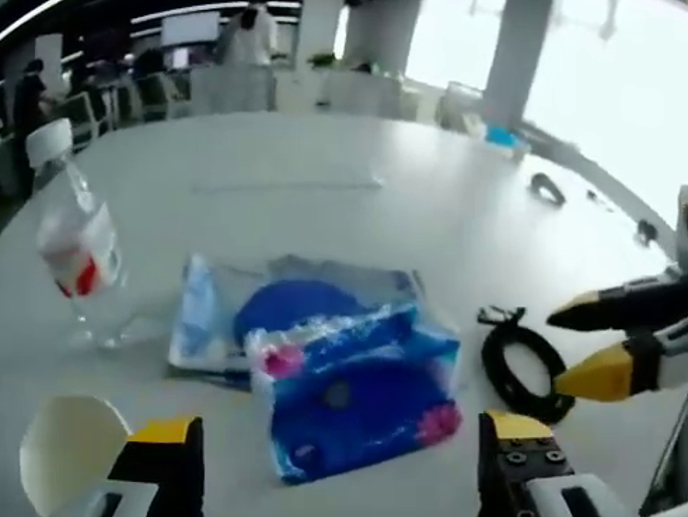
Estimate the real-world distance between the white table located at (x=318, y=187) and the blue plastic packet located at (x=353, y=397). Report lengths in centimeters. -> 34
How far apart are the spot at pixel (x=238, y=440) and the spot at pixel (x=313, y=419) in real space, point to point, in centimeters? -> 5
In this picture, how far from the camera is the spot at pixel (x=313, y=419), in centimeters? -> 16
